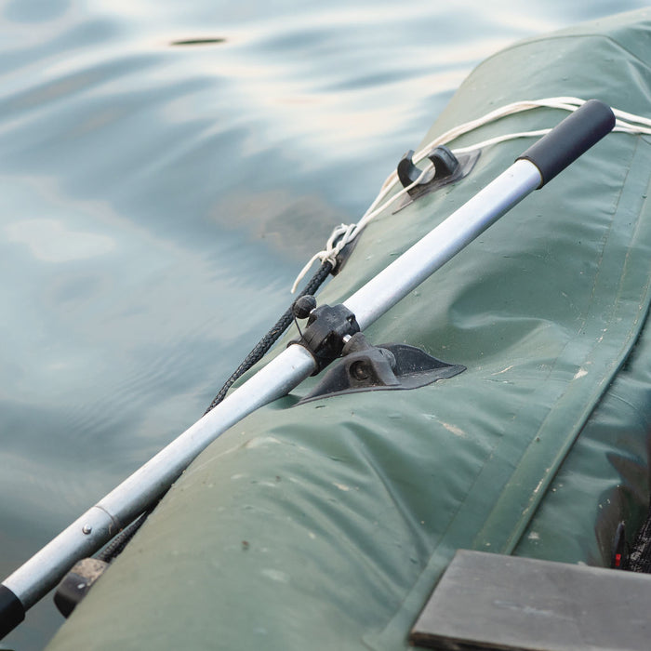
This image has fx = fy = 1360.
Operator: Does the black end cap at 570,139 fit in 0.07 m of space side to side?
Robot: Yes.
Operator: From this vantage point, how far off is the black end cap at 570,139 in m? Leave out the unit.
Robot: 1.6
